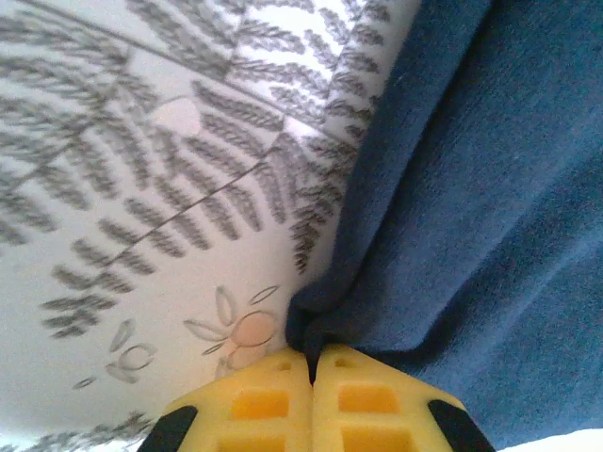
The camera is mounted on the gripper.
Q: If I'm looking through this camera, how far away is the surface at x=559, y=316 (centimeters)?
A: Around 12.1 cm.
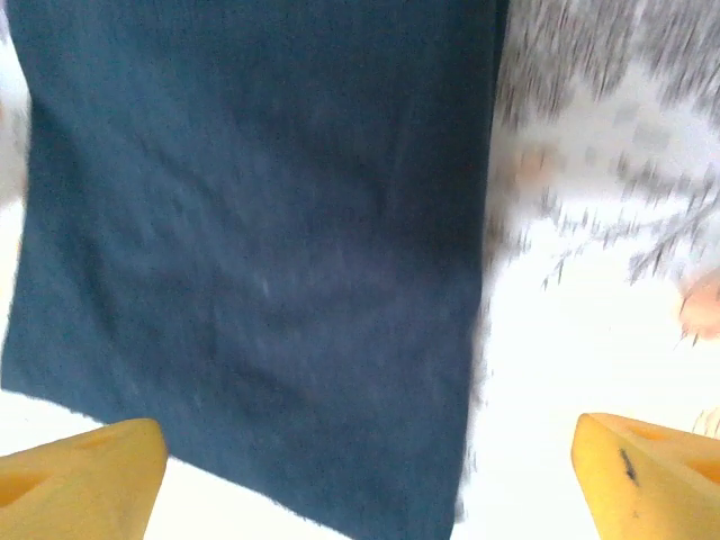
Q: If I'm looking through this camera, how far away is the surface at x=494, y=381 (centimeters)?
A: Around 15.2 cm.
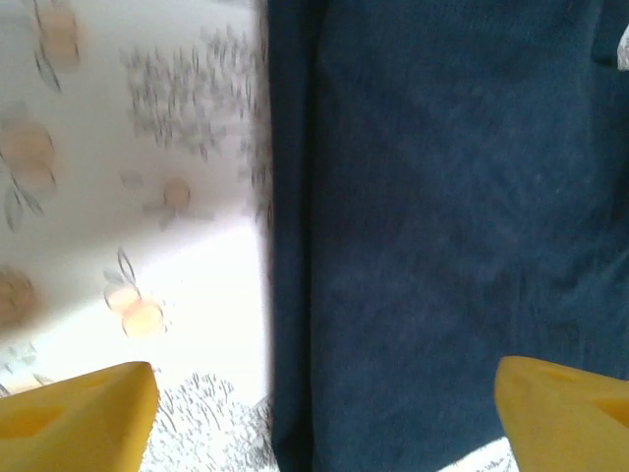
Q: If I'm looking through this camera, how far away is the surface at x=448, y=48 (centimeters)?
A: Around 16.4 cm.
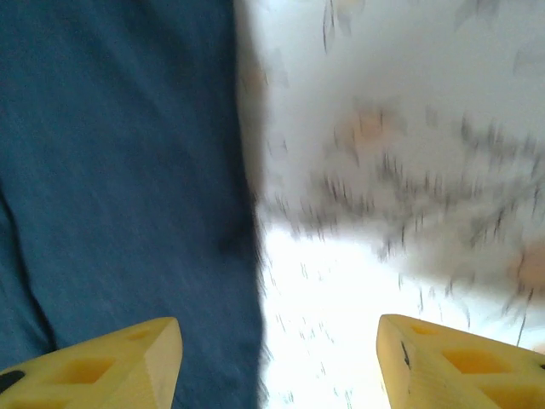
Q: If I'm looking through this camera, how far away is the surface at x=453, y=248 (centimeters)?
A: Around 10.3 cm.
